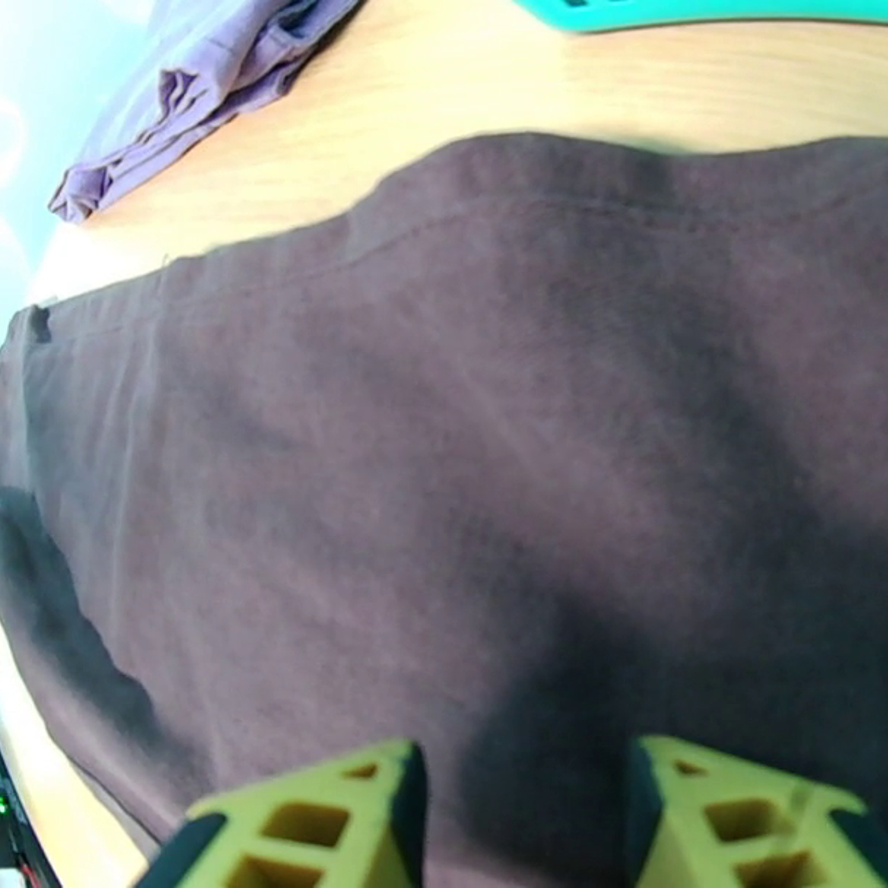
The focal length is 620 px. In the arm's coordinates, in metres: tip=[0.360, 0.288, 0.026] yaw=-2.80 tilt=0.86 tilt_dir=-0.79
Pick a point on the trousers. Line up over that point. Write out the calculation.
Trousers: pixel (584, 440)
Spot straight below the gripper: (558, 756)
Offset right in the picture: about 0.007 m
Offset up in the picture: about 0.054 m
Picture right, in the arm's axes = (cos(yaw), sin(yaw)) = (cos(-2.80), sin(-2.80)) = (-0.942, -0.335)
Picture up, in the arm's axes = (-sin(yaw), cos(yaw)) = (0.335, -0.942)
Move = offset right * picture right + offset up * picture up = 0.007 * (-0.942, -0.335) + 0.054 * (0.335, -0.942) = (0.011, -0.053) m
Goal = tip + move = (0.360, 0.288) + (0.011, -0.053) = (0.371, 0.235) m
Distance to move = sqrt(0.011^2 + (-0.053)^2) = 0.054 m
Lined up before the move (within 0.02 m)? 0.054 >= 0.02, so no
